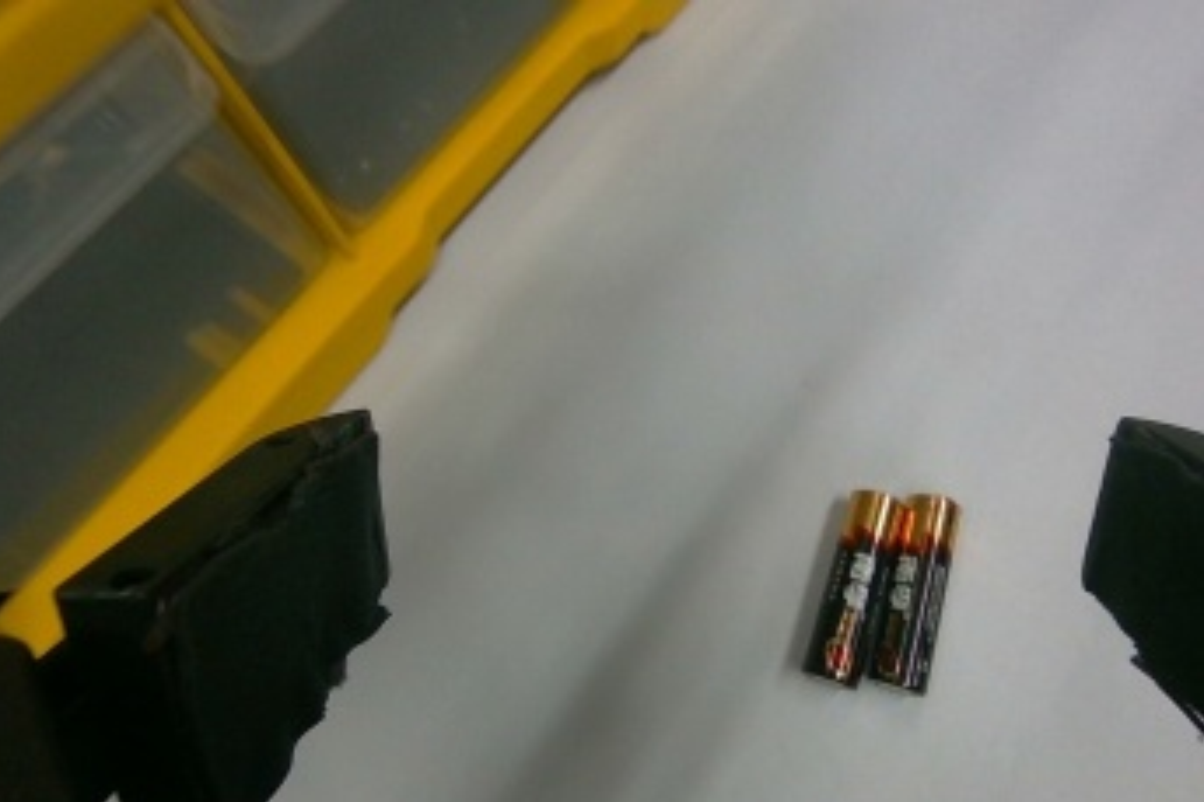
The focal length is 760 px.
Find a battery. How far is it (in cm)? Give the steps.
Location: (838, 656)
Edges: (830, 677), (882, 496)
Span in the image = sqrt((882 - 830)^2 + (677 - 496)^2) = 188 px
True span ≈ 4.7 cm
Distance from the camera = focal length * true span / span in the image = 760 * 4.7 / 188 = 19.0 cm
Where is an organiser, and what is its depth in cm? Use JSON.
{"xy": [120, 253], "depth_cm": 15.0}
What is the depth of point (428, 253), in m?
0.221
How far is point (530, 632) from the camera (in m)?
0.197
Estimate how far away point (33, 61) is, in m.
0.117
